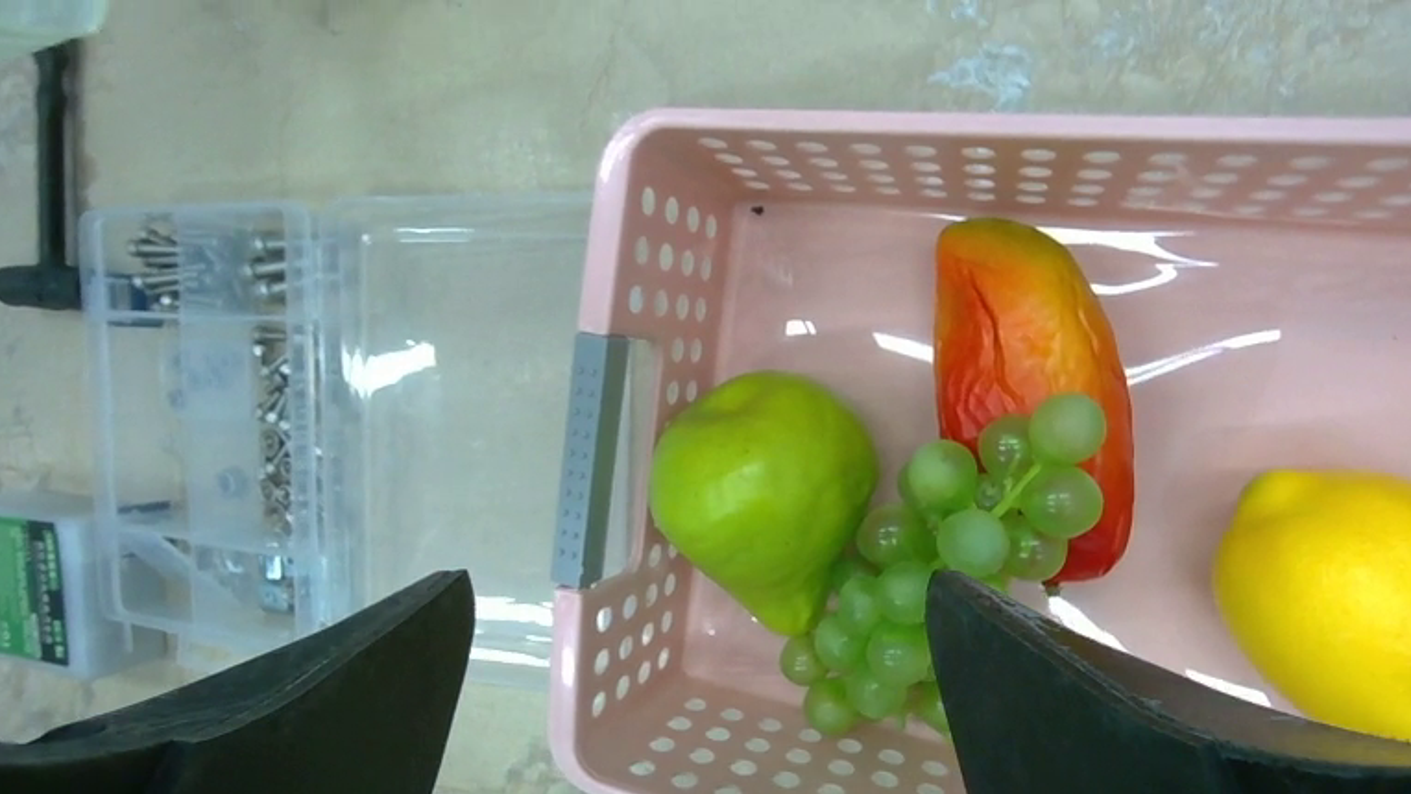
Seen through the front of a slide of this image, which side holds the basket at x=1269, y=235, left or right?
right
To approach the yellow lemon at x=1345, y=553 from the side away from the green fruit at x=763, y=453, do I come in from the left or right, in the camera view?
right
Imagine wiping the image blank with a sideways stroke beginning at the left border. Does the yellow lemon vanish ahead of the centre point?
no
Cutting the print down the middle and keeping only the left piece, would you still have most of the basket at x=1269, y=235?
no
